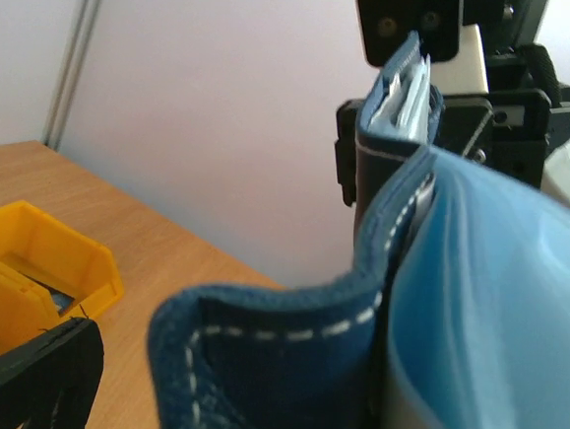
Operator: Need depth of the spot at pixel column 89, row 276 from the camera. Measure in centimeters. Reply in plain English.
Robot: The spot at pixel column 89, row 276 appears at a camera distance of 50.6 cm.
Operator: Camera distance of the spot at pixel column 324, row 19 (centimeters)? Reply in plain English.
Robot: In camera coordinates, the spot at pixel column 324, row 19 has a depth of 66.9 cm.
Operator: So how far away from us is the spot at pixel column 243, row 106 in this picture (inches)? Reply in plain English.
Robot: The distance between the lens and the spot at pixel column 243, row 106 is 29.1 in.
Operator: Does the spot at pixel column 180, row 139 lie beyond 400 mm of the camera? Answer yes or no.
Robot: Yes
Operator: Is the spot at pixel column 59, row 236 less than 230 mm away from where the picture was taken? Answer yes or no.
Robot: No
